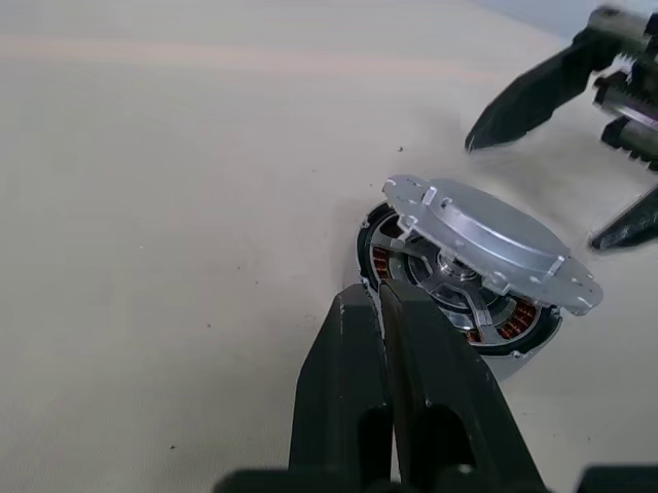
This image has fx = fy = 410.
What's the camera depth reading for the surface at <483, 280>?
138mm
Between the surface at <226, 336> and the surface at <208, 255>, which is nearer the lens?
the surface at <226, 336>
Let me know how far beyond the surface at <230, 359> the surface at <534, 113> sits along the viewing direction.
38mm
Please verify whether the lens is less than 70mm from the surface at <191, 295>. Reply YES or NO.
NO
Estimate the real-world distance between the surface at <226, 336> and the surface at <208, 255>.
42mm
I want to know how far the surface at <510, 352> is from the camera.
142mm
Checking: how far is the surface at <483, 280> from the surface at <191, 295>?
113mm
